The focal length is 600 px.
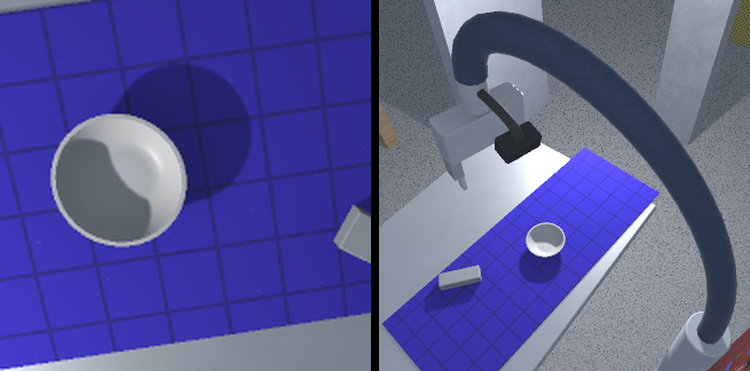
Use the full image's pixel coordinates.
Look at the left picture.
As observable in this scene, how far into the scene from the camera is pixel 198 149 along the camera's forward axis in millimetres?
440

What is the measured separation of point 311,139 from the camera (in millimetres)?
434

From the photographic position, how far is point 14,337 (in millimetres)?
472

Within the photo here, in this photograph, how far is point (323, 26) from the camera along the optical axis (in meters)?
0.420

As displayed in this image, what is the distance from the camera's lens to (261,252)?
45.1cm
